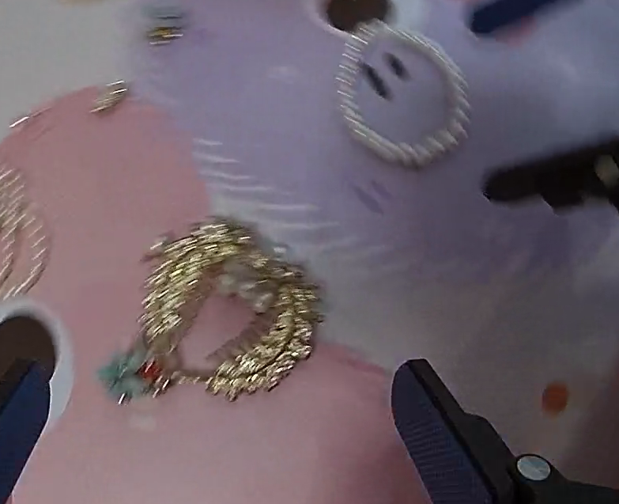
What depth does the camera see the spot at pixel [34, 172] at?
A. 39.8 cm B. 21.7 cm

B.

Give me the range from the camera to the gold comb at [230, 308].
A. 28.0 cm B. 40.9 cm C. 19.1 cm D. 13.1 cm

C.

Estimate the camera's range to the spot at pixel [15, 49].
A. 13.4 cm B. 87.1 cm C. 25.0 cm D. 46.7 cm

C.

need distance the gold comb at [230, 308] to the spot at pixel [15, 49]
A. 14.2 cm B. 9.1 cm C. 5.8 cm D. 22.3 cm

D.

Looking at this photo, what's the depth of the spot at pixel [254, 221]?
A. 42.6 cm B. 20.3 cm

B.

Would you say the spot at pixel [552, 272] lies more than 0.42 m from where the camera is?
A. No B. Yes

A.

